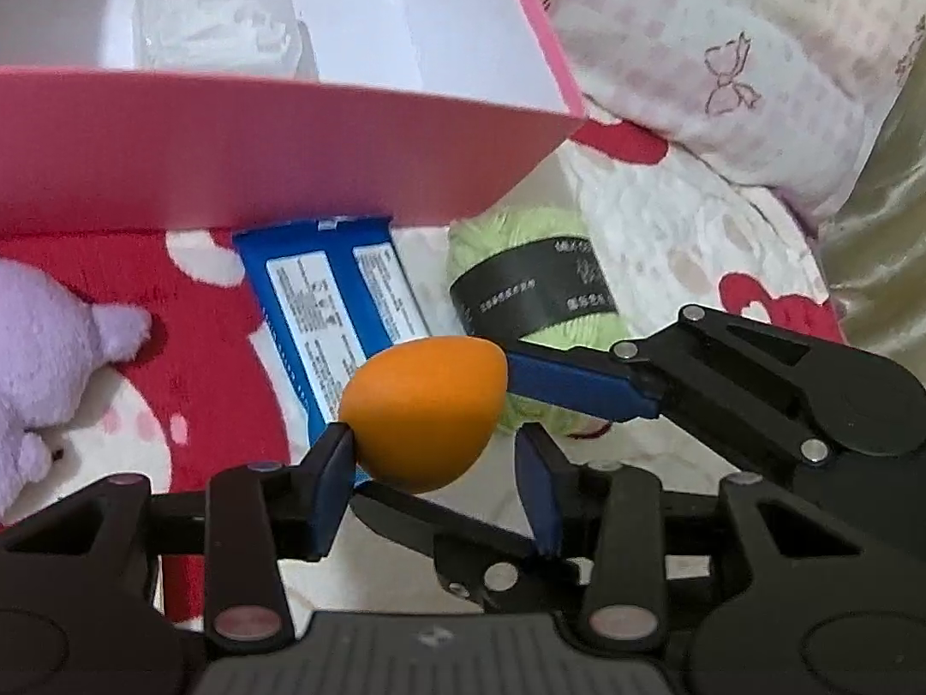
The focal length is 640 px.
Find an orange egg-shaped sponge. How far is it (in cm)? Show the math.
Position in the image: (421, 407)
Edge pixels: (402, 344), (461, 473)
Size in pixels = √((461 − 402)² + (473 − 344)²) = 142 px
Physical size ≈ 3.6 cm
Depth = focal length × physical size / size in pixels = 640 × 3.6 / 142 = 16.2 cm
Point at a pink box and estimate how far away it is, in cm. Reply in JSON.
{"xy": [21, 81], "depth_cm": 15.5}
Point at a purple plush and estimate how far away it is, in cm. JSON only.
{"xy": [7, 349], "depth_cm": 18.2}
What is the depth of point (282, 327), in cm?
26.8
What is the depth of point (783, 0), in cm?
43.8
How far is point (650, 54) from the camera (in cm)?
45.4
